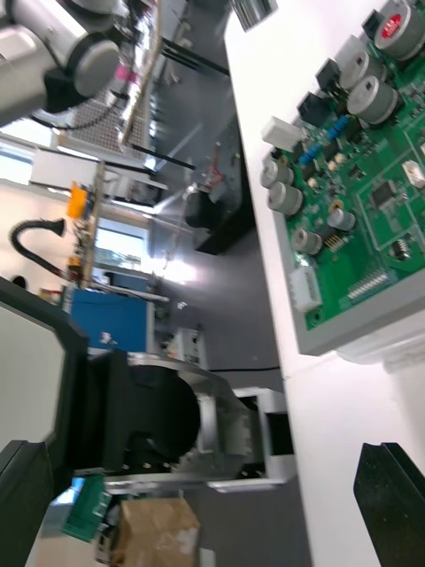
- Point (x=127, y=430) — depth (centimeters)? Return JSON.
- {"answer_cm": 38.4}
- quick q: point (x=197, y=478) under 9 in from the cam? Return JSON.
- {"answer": false}
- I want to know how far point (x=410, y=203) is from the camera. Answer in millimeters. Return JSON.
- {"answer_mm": 151}
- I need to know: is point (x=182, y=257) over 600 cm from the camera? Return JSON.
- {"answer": false}
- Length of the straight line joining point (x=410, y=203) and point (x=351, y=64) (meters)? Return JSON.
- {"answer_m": 0.083}
